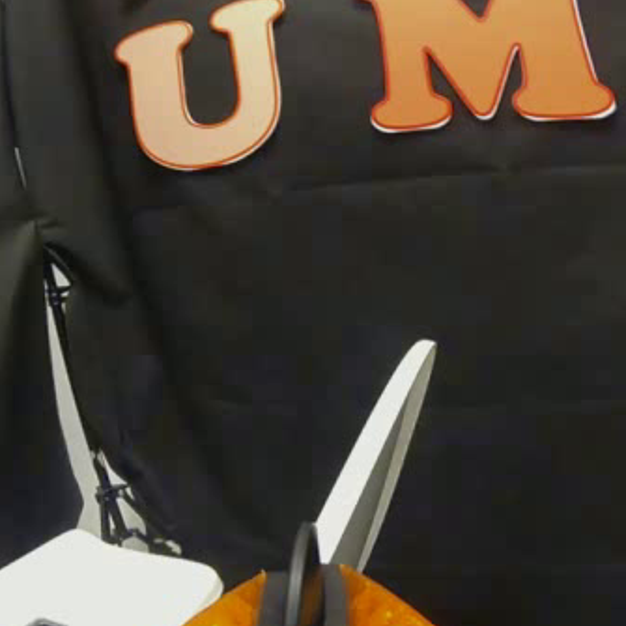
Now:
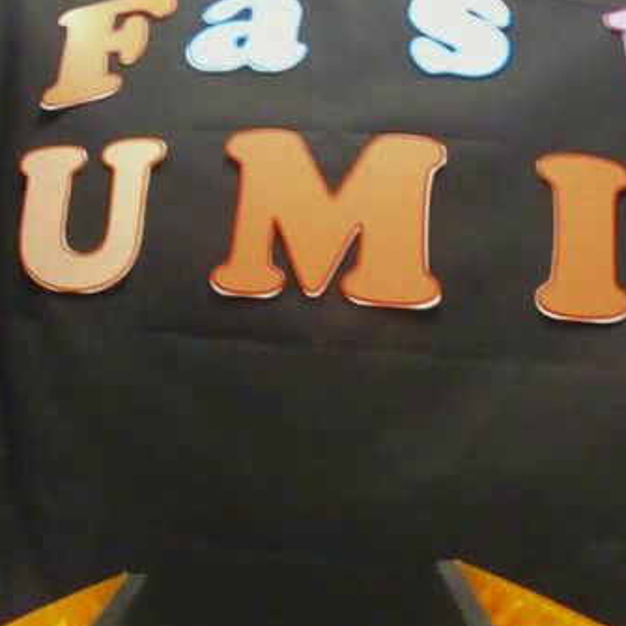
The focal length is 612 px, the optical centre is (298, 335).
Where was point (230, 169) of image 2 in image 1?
[362, 9]
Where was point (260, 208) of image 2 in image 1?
[406, 41]
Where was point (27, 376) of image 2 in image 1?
[180, 271]
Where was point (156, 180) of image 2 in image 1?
[280, 34]
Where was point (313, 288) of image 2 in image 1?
[484, 111]
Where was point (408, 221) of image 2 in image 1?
[564, 35]
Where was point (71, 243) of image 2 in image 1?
[199, 117]
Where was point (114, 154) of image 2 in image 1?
[225, 18]
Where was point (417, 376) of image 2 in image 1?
[614, 194]
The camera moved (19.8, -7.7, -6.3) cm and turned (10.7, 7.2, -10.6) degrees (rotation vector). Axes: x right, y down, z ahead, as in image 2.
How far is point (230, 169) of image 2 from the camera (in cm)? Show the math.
Match in image 1: (362, 9)
Lens distortion: too large to triangulate
Estimated depth ≈ 103.5 cm
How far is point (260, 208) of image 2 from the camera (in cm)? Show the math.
Match in image 1: (406, 41)
Lens distortion: too large to triangulate
Estimated depth ≈ 101.5 cm
